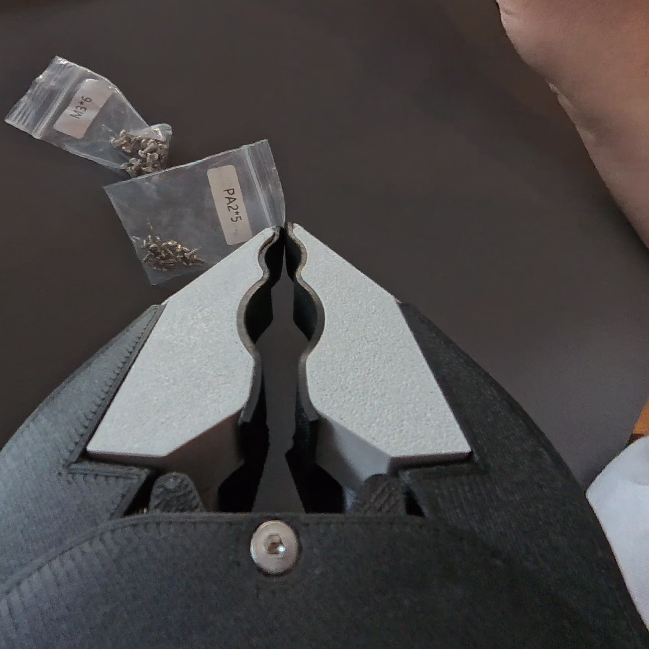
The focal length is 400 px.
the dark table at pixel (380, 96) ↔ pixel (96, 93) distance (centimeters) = 15.2
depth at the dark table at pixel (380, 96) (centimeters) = 21.9
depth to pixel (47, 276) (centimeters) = 13.8
